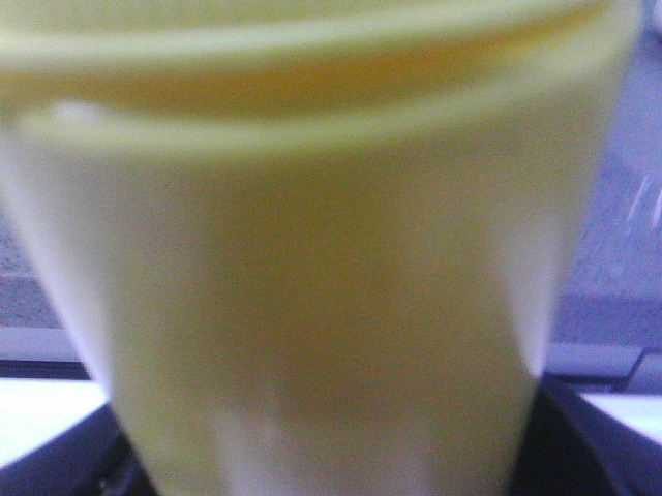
The image puts the point at (493, 314) at a depth of 15.8cm.
Measured from the camera, the point at (355, 80) is 12.4cm away.
The vector from the point at (459, 59) to the point at (355, 80) has a length of 3.1cm.
The camera is separated from the point at (212, 109) by 13.9cm.
